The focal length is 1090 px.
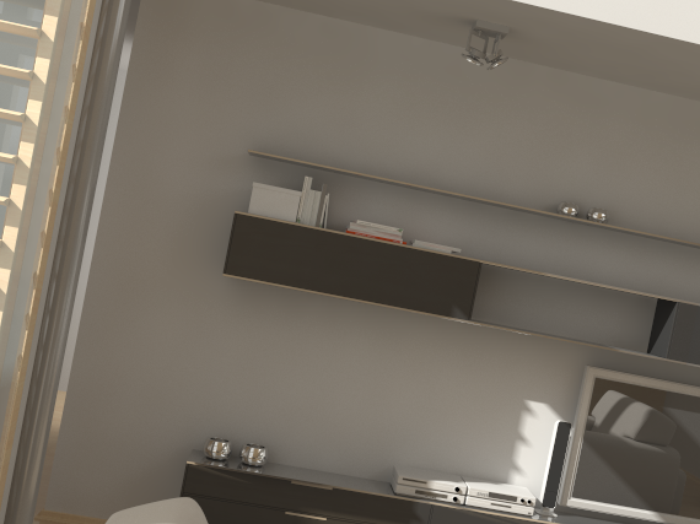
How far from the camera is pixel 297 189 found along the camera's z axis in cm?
548

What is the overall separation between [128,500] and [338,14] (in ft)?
8.55

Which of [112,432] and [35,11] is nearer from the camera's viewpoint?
[35,11]

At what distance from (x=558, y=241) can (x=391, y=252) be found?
3.08 feet

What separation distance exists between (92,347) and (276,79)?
1.60 m

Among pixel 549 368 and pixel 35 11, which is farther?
pixel 549 368

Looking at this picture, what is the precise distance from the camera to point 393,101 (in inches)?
216

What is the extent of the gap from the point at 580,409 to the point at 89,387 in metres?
2.46

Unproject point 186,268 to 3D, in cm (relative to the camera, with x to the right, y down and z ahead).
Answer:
(-80, 3, 546)

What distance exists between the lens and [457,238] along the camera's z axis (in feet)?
18.1

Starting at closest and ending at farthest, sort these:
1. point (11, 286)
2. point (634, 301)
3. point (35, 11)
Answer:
point (35, 11) < point (11, 286) < point (634, 301)

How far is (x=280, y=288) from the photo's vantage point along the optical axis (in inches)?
216

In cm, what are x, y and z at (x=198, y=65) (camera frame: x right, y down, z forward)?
(-74, -96, 545)

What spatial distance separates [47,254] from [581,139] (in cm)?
274

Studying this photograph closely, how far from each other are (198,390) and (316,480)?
751 millimetres

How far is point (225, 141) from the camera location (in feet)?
17.9

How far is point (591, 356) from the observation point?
18.3ft

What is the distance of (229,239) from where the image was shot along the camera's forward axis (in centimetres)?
547

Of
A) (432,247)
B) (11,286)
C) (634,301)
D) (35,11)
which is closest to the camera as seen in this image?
(35,11)

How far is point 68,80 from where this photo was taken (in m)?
4.04

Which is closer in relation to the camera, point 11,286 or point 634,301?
point 11,286

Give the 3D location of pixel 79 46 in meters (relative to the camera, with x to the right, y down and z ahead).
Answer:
(-0.98, -0.79, 4.11)

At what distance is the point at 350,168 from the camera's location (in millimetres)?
5492
